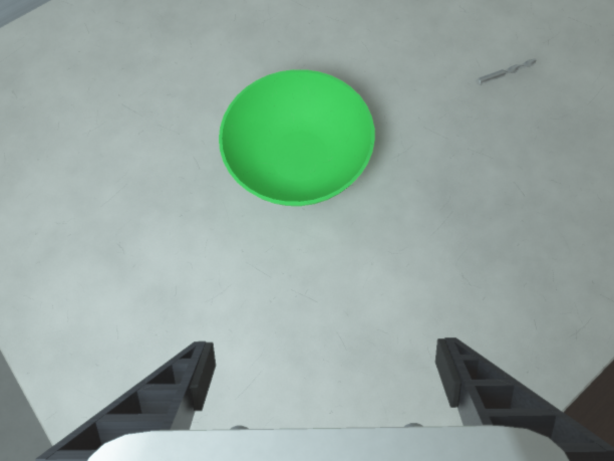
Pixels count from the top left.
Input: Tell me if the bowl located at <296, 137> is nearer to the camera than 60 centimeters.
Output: Yes
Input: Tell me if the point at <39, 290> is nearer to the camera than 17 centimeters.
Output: No
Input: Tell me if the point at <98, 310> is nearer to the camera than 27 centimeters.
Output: No
